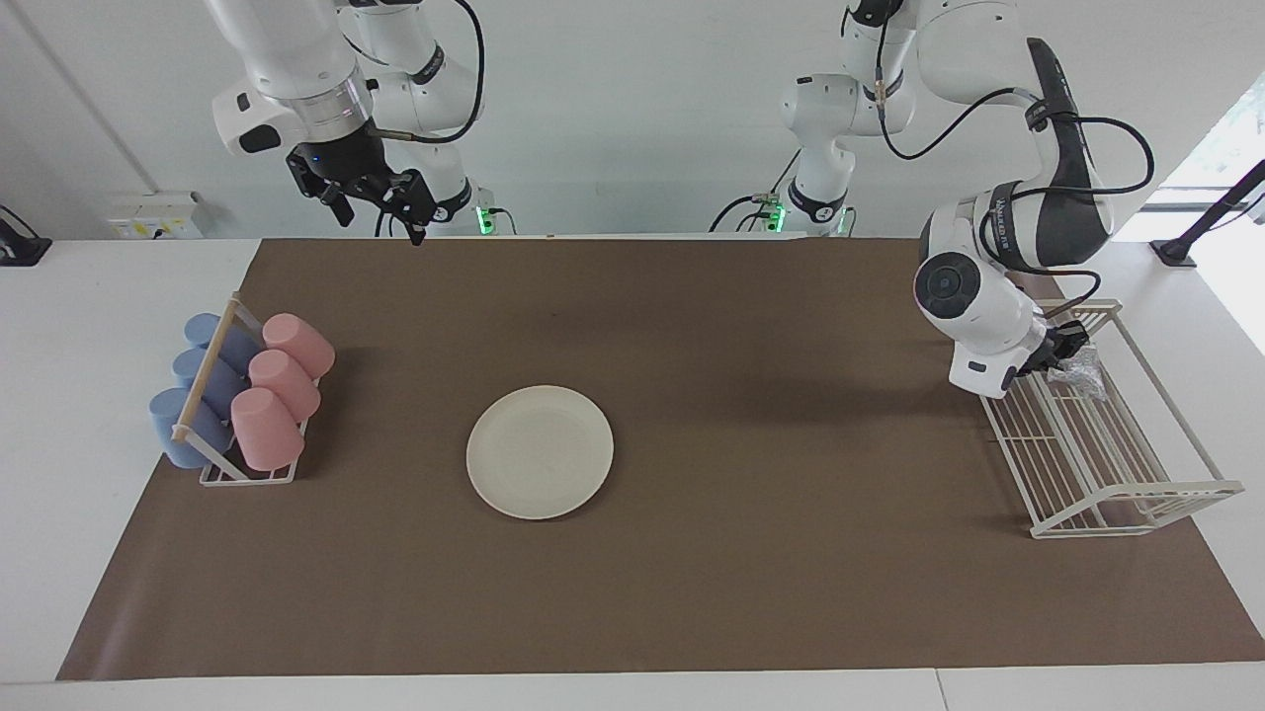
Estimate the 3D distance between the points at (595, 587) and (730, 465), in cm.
28.0
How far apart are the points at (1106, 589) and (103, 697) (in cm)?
134.1
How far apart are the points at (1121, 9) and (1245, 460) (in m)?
1.201
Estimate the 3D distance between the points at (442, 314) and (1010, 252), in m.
0.896
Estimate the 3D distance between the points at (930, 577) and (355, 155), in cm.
89.4
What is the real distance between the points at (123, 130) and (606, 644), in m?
1.912
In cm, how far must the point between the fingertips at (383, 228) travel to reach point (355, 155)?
14.8
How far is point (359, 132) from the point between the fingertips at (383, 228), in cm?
16.1
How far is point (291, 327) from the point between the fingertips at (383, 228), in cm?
30.9
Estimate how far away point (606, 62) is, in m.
1.589
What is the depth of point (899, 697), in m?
0.770
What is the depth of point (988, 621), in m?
0.828
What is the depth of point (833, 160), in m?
1.211
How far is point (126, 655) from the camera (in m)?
0.783
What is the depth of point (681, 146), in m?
1.810
